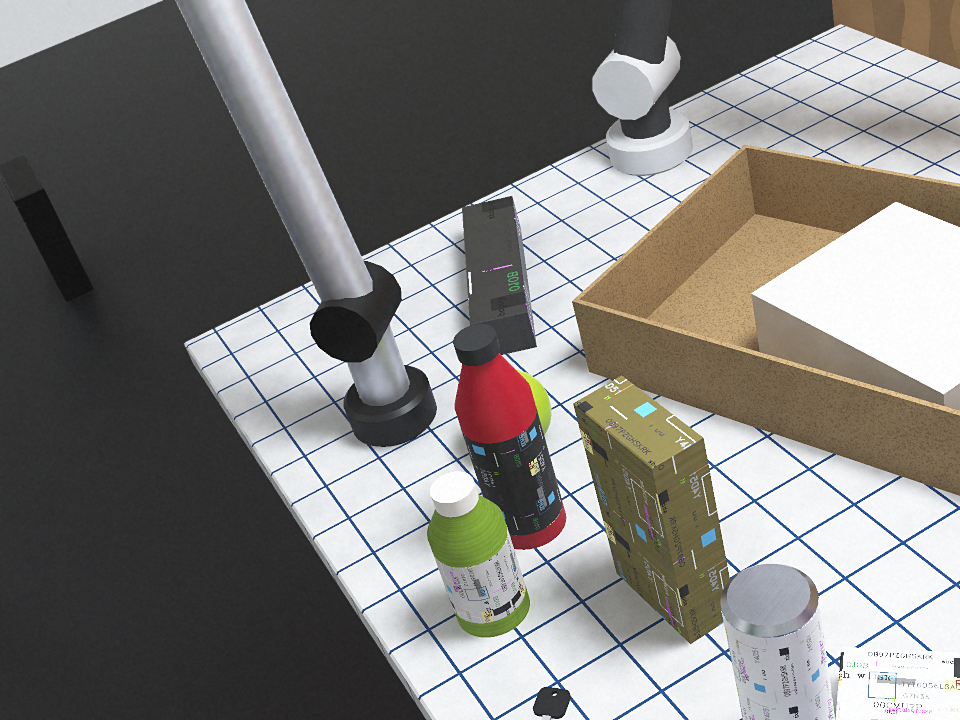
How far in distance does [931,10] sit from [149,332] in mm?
2247

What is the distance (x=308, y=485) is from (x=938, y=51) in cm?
81.4

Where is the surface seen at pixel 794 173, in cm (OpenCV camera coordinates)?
(28.2, -16.7, 121.7)

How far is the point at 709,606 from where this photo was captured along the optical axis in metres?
0.889

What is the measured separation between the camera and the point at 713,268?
1.226 meters

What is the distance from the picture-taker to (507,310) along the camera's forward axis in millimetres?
1185

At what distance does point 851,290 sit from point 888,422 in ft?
0.466

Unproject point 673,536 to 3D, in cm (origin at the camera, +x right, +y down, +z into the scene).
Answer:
(12.0, 10.9, 84.1)

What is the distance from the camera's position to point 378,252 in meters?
1.396

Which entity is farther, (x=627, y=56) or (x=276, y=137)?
(x=627, y=56)

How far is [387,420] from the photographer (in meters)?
1.117

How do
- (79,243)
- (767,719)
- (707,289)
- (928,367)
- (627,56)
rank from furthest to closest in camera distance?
1. (79,243)
2. (627,56)
3. (707,289)
4. (928,367)
5. (767,719)

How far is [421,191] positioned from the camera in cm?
347.3

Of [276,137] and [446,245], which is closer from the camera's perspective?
[276,137]

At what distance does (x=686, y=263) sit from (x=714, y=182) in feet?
0.252

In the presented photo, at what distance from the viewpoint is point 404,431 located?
1.127 metres

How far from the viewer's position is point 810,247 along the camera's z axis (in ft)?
3.988
